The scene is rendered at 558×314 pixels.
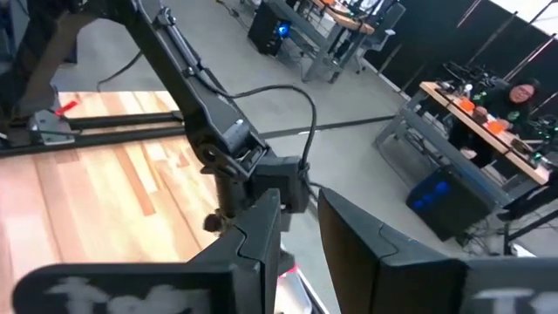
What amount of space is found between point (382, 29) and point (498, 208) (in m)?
2.72

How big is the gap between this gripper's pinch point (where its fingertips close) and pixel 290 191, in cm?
24.8

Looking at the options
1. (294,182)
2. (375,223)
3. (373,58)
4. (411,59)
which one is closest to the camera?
(375,223)

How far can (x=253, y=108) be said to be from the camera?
2638 mm

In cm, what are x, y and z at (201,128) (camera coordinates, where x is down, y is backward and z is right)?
(-3.3, -34.3, -9.1)

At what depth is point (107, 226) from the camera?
0.51m

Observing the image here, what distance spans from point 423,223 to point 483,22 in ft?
10.04

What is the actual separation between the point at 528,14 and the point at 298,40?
285.7 cm

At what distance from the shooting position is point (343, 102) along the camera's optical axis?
12.175 ft

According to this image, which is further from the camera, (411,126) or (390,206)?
(411,126)

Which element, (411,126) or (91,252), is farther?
(411,126)

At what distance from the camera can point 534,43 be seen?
11.535 ft

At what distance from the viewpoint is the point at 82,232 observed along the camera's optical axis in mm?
488

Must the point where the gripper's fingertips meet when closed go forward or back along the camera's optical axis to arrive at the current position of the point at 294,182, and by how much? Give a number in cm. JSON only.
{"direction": "forward", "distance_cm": 24.1}

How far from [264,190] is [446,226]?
276.2 centimetres

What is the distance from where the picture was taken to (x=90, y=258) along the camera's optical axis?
46.5 centimetres

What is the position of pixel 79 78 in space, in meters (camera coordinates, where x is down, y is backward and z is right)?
(-0.523, -1.919, -1.349)

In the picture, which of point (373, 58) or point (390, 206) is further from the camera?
point (373, 58)

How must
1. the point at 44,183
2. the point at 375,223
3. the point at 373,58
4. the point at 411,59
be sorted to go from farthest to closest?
the point at 373,58 → the point at 411,59 → the point at 44,183 → the point at 375,223

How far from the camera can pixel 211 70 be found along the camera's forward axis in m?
2.77

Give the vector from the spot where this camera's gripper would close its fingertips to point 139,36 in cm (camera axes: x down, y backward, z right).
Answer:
(-15.4, -21.2, -16.8)

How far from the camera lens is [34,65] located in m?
0.40

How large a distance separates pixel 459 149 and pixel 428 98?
672 millimetres

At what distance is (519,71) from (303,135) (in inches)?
125.26

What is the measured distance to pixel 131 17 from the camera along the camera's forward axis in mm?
312

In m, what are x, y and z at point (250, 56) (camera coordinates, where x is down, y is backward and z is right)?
(-1.199, -3.428, -0.324)

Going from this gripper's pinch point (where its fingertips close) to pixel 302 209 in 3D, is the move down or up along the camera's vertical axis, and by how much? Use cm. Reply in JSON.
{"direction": "down", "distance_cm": 5.2}
